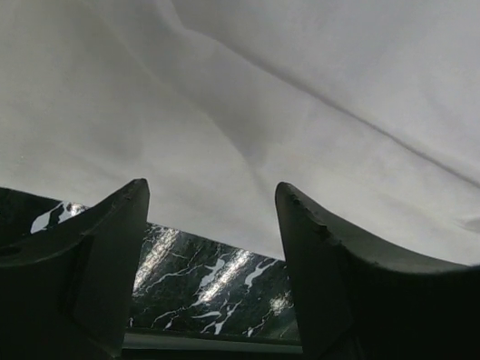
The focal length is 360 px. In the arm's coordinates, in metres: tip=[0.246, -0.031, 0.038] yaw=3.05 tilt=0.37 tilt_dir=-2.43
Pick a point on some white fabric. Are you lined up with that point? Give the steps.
White fabric: at (218, 62)
Where the gripper would land: (197, 150)
Error right in the picture: about 0.010 m
Error up in the picture: about 0.045 m
Picture right, in the arm's axes = (cos(yaw), sin(yaw)) = (cos(3.05), sin(3.05)) = (-0.996, 0.091)
Picture up, in the arm's axes = (-sin(yaw), cos(yaw)) = (-0.091, -0.996)
Move = error right * picture right + error up * picture up = 0.010 * (-0.996, 0.091) + 0.045 * (-0.091, -0.996) = (-0.014, -0.044) m
Target = tip + move = (0.246, -0.031) + (-0.014, -0.044) = (0.232, -0.075) m
Distance to move = sqrt((-0.014)^2 + (-0.044)^2) = 0.046 m
Lined up (within 0.02 m)? 0.046 >= 0.02, so no
